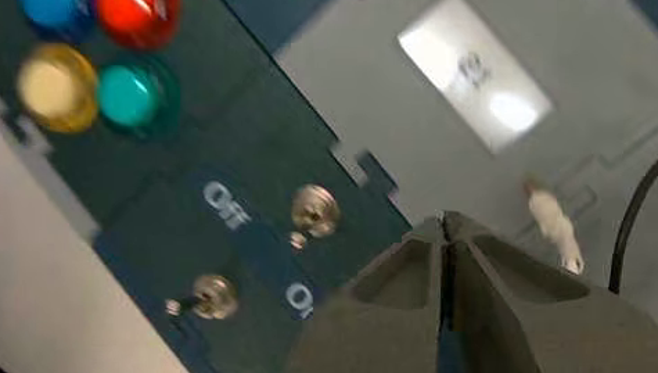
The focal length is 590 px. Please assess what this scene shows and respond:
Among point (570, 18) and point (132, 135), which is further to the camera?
point (132, 135)

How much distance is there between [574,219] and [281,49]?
0.372 feet

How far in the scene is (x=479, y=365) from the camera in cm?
11.2

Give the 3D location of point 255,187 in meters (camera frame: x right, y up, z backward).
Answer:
(-0.025, 0.000, -0.219)

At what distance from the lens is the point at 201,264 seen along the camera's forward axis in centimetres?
23.3

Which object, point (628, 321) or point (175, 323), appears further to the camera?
point (175, 323)

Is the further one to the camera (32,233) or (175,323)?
(32,233)

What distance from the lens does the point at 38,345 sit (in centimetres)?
39.5

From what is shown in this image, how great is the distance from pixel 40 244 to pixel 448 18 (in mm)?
296

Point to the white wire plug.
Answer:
(556, 233)

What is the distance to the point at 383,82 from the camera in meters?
0.20

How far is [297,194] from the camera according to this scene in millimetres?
212

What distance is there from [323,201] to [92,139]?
97 mm

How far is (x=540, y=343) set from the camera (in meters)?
0.08

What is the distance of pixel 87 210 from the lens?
247 millimetres

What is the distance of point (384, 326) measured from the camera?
0.272 feet

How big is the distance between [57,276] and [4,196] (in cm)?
5.7

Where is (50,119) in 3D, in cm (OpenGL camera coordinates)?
(-10.5, 2.6, -24.0)
